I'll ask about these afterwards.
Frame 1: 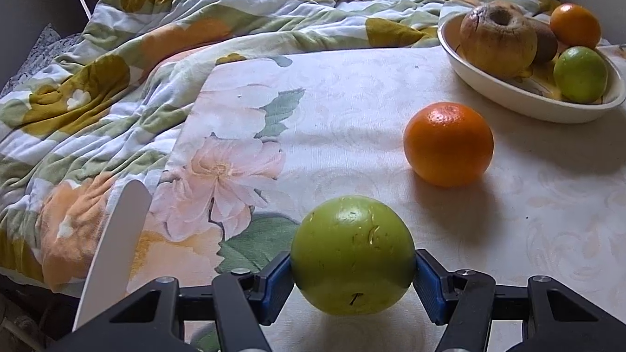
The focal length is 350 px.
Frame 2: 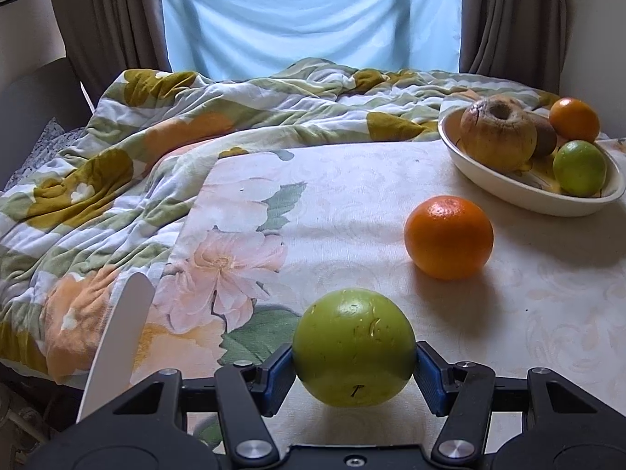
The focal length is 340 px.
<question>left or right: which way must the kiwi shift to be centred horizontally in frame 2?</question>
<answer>Left.</answer>
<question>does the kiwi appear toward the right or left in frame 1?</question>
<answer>Right.</answer>
